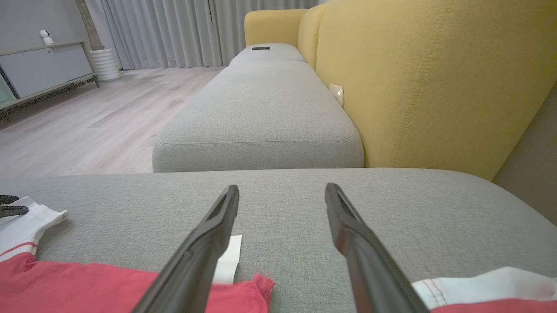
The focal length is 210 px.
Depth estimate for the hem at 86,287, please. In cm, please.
About 17.7 cm.
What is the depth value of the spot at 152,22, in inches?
I'd say 118.7 in.
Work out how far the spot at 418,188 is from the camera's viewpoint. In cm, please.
Somewhere near 31.1 cm.
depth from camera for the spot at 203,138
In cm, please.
The camera is 52.7 cm from the spot at 203,138.
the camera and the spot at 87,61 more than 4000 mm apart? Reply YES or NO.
NO.
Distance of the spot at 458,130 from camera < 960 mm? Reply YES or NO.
YES.
